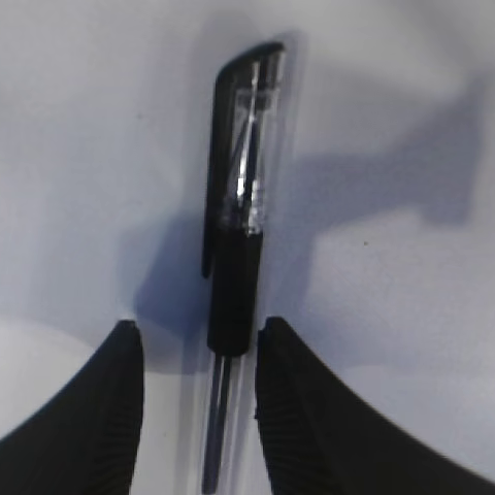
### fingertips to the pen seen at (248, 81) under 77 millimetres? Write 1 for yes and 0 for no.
1

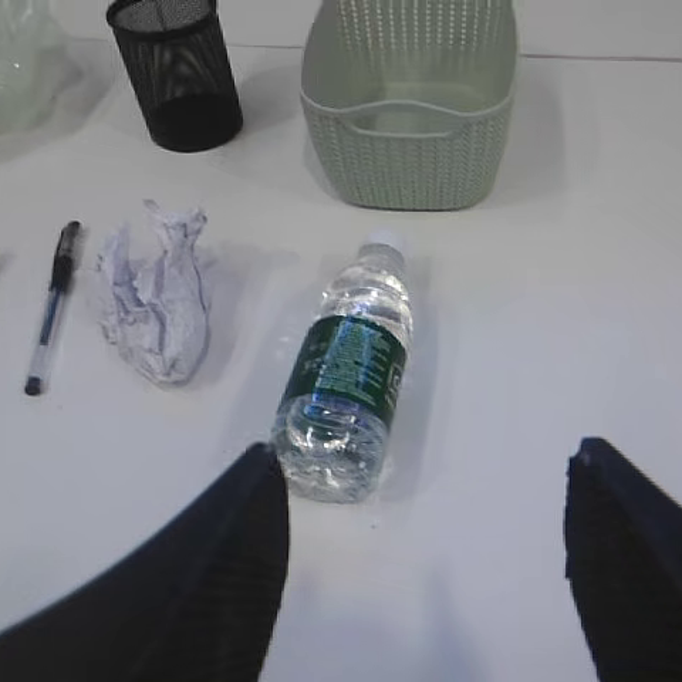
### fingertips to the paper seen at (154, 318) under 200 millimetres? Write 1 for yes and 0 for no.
0

